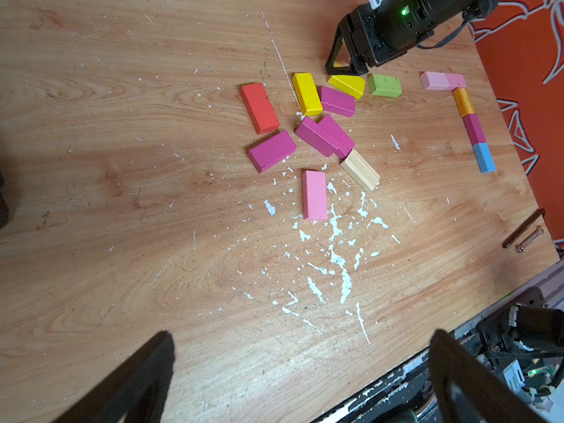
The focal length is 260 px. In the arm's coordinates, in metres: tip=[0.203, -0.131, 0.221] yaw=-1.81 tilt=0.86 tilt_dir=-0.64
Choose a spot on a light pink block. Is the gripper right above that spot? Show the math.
Light pink block: at (313, 179)
Spot straight below the gripper: (222, 306)
Gap right in the picture ≈ 0.100 m
Gap up in the picture ≈ 0.146 m
Picture right, in the arm's axes = (cos(yaw), sin(yaw)) = (cos(-1.81), sin(-1.81)) = (-0.237, -0.972)
Picture up, in the arm's axes = (-sin(yaw), cos(yaw)) = (0.972, -0.237)
Move = gap right × picture right + gap up × picture up = 0.100 × (-0.237, -0.972) + 0.146 × (0.972, -0.237) = (0.118, -0.132) m
New position = tip + move = (0.203, -0.131) + (0.118, -0.132) = (0.321, -0.263) m
Distance to move = √(0.118² + (-0.132)²) = 0.177 m
Lined up (within 0.02 m)? 0.177 ≥ 0.02, so no
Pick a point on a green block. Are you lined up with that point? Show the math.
Green block: at (384, 85)
Spot straight below the gripper: (222, 306)
Gap right in the picture ≈ 0.233 m
Gap up in the picture ≈ 0.322 m
Picture right, in the arm's axes = (cos(yaw), sin(yaw)) = (cos(-1.81), sin(-1.81)) = (-0.237, -0.972)
Picture up, in the arm's axes = (-sin(yaw), cos(yaw)) = (0.972, -0.237)
Move = gap right × picture right + gap up × picture up = 0.233 × (-0.237, -0.972) + 0.322 × (0.972, -0.237) = (0.258, -0.303) m
New position = tip + move = (0.203, -0.131) + (0.258, -0.303) = (0.461, -0.434) m
Distance to move = √(0.258² + (-0.303)²) = 0.398 m
Lined up (within 0.02 m)? 0.398 ≥ 0.02, so no
